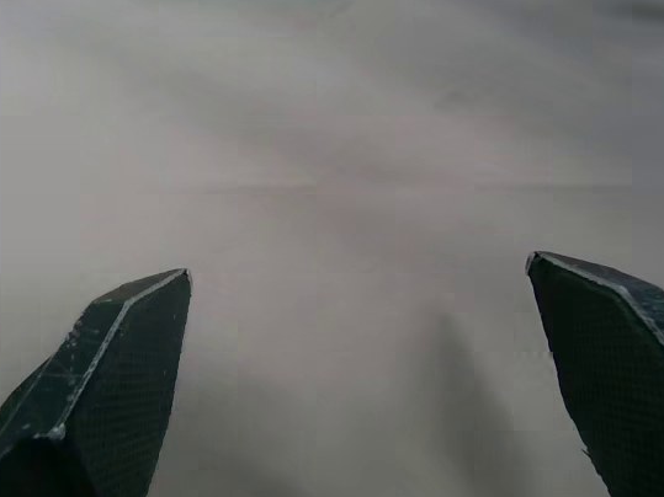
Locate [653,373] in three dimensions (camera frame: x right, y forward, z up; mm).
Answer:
(42, 64, -17)

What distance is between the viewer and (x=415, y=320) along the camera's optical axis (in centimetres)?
11.8

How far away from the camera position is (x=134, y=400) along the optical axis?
0.070 metres

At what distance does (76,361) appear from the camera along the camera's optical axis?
0.062 meters

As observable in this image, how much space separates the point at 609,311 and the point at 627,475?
0.023 meters

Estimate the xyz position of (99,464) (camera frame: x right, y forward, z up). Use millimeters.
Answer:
(-30, 60, -28)

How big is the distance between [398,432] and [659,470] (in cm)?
5.0

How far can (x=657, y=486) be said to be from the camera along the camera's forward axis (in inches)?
2.47

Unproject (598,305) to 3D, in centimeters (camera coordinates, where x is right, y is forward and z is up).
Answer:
(4.2, 7.7, -0.9)

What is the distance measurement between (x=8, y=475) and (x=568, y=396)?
0.085m

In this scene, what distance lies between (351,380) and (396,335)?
16mm

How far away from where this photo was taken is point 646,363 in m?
0.066

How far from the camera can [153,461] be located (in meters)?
0.077

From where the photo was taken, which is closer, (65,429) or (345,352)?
(65,429)

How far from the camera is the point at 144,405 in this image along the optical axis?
0.073 m

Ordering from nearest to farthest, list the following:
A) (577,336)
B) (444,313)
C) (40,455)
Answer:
(40,455) < (577,336) < (444,313)

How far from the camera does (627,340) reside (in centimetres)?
7.0

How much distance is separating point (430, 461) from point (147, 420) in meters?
0.057

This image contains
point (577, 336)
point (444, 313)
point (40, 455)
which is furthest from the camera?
point (444, 313)

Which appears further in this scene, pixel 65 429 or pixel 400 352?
pixel 400 352

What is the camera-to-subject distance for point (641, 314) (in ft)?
0.224

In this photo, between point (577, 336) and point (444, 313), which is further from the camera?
point (444, 313)
